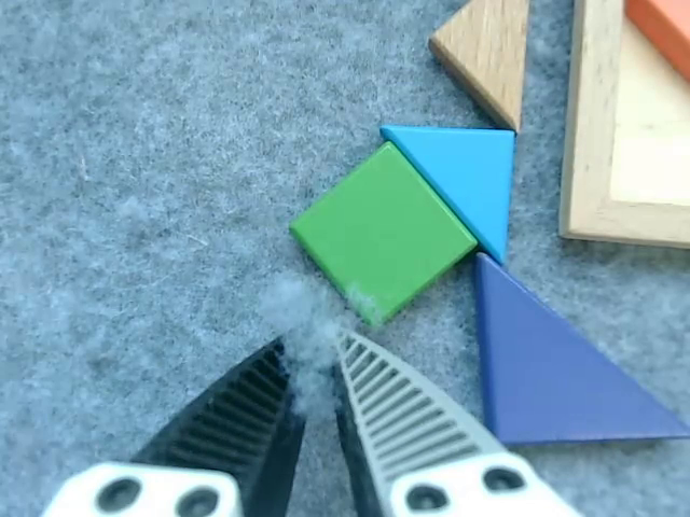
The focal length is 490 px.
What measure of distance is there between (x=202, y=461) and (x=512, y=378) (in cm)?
7.2

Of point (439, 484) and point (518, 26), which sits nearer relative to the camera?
point (439, 484)

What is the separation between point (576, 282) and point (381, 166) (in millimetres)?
58

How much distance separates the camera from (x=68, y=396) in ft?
0.44

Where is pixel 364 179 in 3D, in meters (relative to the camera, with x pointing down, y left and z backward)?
(-0.020, -0.005, -0.122)

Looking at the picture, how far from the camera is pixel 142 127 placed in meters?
0.14

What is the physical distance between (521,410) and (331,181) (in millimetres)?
75

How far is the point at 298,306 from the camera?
124mm

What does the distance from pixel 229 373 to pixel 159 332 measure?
0.121ft

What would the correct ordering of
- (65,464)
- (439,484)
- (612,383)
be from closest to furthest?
1. (439,484)
2. (612,383)
3. (65,464)

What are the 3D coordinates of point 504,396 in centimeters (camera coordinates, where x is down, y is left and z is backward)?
(3.3, -3.8, -11.6)

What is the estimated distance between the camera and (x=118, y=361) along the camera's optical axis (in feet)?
0.44

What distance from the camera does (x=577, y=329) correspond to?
12.5 centimetres

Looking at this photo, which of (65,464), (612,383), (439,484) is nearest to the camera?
(439,484)

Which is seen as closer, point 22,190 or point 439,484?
point 439,484

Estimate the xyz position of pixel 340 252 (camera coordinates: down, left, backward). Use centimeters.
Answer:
(-0.2, 0.1, -12.1)

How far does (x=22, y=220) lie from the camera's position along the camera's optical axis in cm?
14.0

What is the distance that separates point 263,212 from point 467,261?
0.06m

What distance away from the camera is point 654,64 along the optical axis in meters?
0.12

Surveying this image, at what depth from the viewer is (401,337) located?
0.13 meters

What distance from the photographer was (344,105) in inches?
5.26

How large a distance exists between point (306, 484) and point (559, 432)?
0.06 meters
